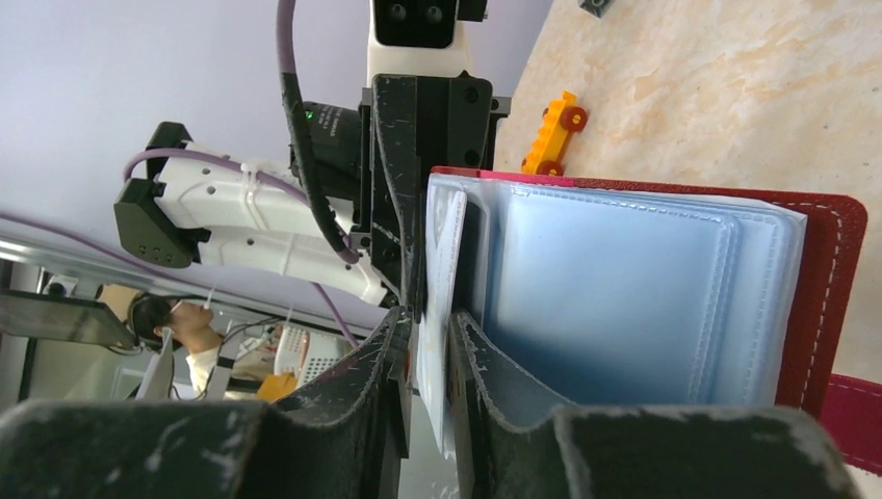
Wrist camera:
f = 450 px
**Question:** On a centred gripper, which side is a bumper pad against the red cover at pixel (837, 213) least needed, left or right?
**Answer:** Left.

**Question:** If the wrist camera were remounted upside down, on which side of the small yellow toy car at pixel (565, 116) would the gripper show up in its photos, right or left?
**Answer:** Right.

